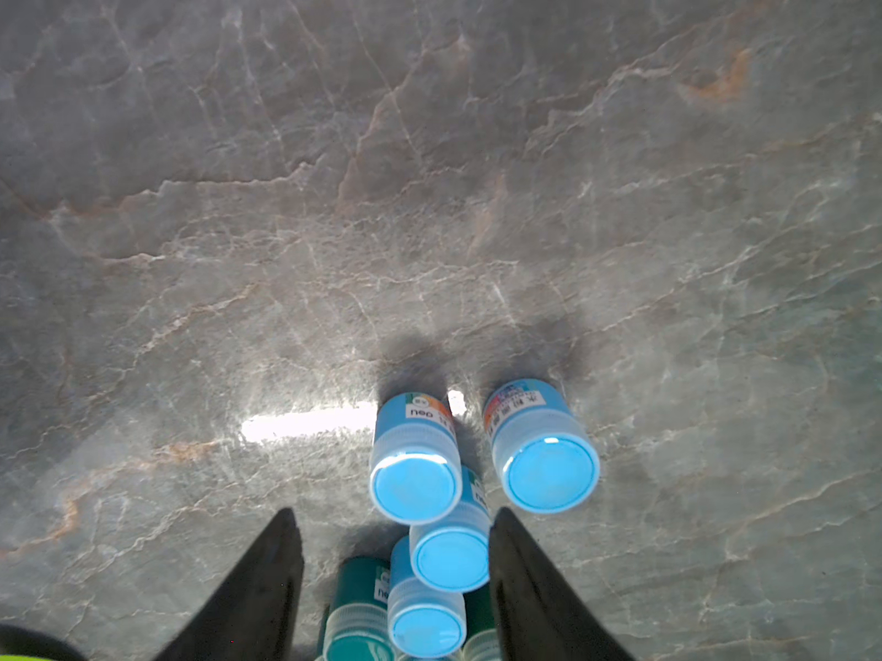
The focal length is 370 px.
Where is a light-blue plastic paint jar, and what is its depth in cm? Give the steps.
Pixel: (544, 455)
Endpoints: (496, 468), (580, 423)
Size in the image = √((580 − 496)² + (468 − 423)²) = 95 px
Physical size ≈ 3.2 cm
Distance = focal length × physical size ÷ size in the image = 370 × 3.2 ÷ 95 = 12.5 cm
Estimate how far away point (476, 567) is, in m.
0.14
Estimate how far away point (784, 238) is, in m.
0.13
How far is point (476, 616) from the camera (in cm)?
18.0
